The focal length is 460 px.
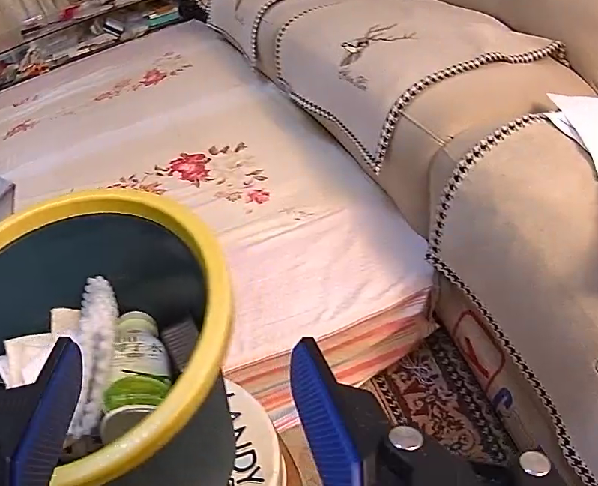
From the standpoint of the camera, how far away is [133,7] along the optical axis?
2077 millimetres

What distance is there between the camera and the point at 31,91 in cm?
181.7

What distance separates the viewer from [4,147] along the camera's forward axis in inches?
56.65

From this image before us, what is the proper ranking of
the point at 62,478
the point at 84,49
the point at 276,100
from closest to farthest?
the point at 62,478
the point at 276,100
the point at 84,49

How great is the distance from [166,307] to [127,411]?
0.122 m

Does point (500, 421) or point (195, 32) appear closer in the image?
point (500, 421)

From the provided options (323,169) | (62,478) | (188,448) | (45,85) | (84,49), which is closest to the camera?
(62,478)

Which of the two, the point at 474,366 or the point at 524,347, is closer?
the point at 524,347

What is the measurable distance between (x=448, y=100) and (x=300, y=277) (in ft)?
1.408

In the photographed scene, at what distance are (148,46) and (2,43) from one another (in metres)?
1.007

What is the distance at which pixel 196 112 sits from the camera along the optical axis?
140.2cm

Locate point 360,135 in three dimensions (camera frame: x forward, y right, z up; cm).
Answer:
(94.1, 13.4, 22.0)

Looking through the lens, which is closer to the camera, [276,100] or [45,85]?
[276,100]

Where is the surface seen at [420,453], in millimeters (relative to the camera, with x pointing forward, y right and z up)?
(77, 24, -38)

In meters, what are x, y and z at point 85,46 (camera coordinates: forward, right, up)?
(2.018, -1.048, 1.018)

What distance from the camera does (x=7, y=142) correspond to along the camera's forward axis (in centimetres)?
146.6

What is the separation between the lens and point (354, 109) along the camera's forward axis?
937mm

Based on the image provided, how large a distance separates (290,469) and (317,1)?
48.67 inches

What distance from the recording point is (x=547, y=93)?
2.522ft

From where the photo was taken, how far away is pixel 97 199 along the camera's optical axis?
0.320 meters

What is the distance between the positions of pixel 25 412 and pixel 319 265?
2.700 feet

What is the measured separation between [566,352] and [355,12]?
954 millimetres

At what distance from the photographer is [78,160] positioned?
4.203 feet
